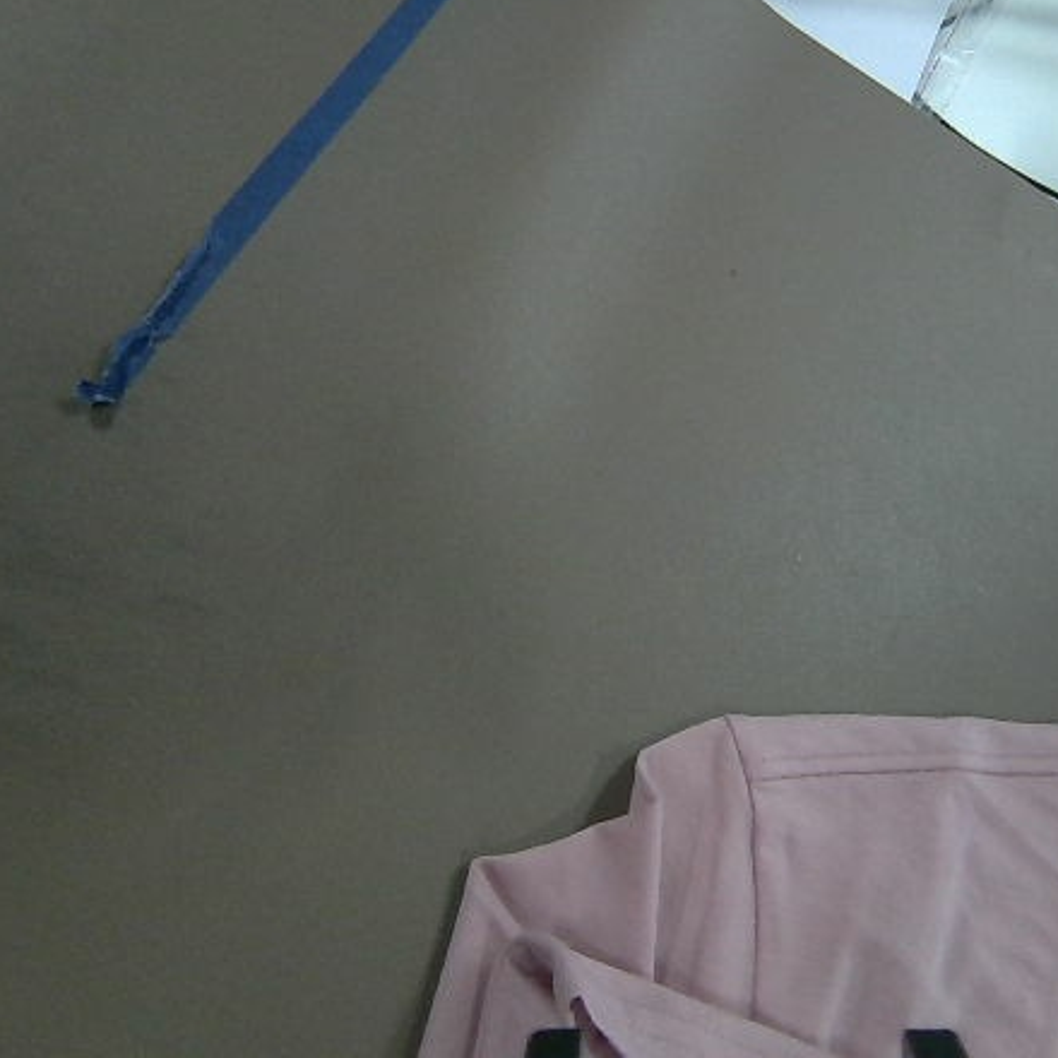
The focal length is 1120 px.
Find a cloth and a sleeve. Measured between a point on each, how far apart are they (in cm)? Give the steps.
Cloth: at (813, 888), depth ~ 27.3 cm
Sleeve: at (614, 931), depth ~ 25.0 cm
Offset in the image plane ~ 4.8 cm
Depth offset = 27.3 - 25.0 = 2.3 cm
Total distance = sqrt(offset in the image plane**2 + depth offset**2) = sqrt(4.8**2 + 2.3**2) = 5.3 cm
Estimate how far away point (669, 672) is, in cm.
28.2
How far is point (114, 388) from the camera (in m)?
0.256
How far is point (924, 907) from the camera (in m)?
0.282
